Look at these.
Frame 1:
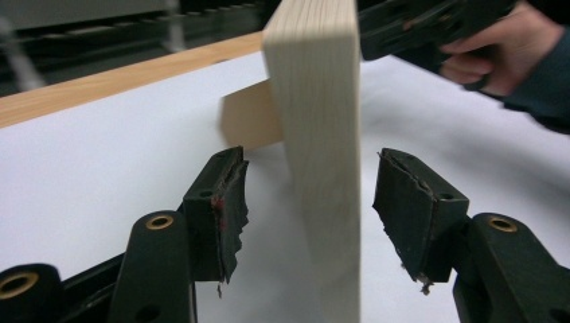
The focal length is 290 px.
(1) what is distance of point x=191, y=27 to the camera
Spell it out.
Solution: One hundred ninety-two centimetres.
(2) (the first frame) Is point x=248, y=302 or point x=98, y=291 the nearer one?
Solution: Point x=98, y=291.
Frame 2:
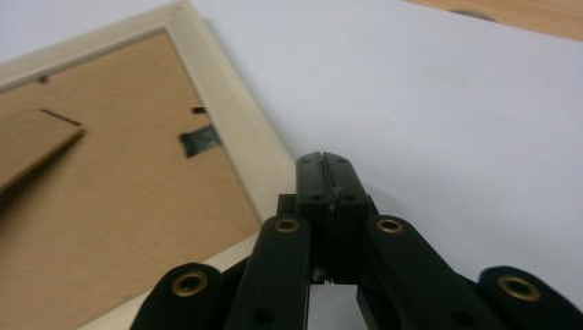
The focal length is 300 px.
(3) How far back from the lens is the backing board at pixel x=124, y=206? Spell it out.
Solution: Fourteen centimetres.
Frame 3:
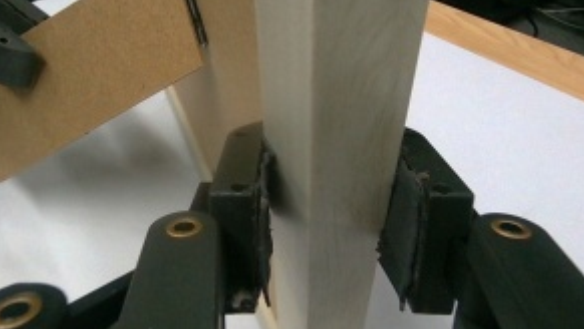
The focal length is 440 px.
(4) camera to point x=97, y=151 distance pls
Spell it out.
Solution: Twenty-nine centimetres.
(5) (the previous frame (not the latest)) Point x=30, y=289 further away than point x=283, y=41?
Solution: No.
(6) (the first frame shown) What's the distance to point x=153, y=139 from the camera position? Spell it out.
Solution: Thirty-one centimetres.
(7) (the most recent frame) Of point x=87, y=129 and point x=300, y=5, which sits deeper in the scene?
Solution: Point x=87, y=129.
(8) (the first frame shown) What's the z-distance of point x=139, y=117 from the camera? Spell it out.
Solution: Thirty-four centimetres.
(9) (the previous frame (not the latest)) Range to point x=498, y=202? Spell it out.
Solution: Thirteen centimetres.
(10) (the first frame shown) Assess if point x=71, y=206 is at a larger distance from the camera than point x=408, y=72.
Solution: No.
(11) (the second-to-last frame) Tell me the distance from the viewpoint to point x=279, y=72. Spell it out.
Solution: Nineteen centimetres.
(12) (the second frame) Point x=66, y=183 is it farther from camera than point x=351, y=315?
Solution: Yes.
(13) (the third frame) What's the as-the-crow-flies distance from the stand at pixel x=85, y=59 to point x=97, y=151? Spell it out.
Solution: Twelve centimetres.
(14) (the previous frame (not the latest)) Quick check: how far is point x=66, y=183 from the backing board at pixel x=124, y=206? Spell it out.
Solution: Five centimetres.
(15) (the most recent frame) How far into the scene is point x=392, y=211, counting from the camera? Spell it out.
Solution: Nine centimetres.
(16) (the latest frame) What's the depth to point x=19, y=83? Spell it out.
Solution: Nineteen centimetres.
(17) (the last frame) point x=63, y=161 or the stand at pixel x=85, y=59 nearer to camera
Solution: The stand at pixel x=85, y=59.
